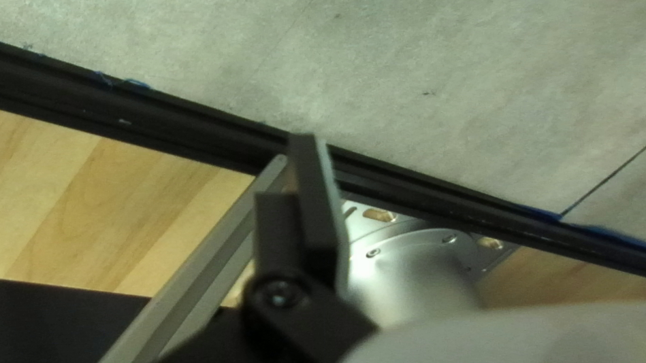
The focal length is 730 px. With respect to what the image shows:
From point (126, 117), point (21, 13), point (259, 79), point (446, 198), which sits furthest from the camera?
point (446, 198)

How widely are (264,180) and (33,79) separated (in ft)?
0.401

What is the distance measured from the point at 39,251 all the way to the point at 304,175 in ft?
0.979

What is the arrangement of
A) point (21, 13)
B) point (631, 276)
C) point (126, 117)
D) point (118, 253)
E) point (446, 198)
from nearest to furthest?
point (21, 13), point (126, 117), point (118, 253), point (446, 198), point (631, 276)

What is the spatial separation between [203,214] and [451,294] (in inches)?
6.60

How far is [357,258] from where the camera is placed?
49.2 centimetres

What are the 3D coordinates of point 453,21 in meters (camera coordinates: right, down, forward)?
(0.062, -0.078, 0.359)

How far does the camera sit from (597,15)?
0.397 m

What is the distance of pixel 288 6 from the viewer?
31.3cm

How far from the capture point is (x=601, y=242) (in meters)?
0.591

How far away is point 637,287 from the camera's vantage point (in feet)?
2.307

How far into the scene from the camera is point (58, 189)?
13.93 inches

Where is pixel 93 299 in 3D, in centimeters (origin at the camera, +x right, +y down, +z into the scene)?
(-15.5, 8.0, 47.8)

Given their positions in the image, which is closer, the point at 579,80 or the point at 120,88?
the point at 120,88

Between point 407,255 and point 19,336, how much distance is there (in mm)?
269

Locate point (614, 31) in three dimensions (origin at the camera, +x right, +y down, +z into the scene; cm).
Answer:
(15.5, -8.2, 41.2)

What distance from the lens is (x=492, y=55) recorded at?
0.390 meters

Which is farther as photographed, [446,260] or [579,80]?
[446,260]

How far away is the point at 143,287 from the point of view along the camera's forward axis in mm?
444

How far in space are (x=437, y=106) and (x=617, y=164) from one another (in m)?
0.183

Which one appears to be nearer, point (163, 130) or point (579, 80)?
point (163, 130)

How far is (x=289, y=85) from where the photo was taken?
1.151 ft

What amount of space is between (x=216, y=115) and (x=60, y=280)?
0.497 feet
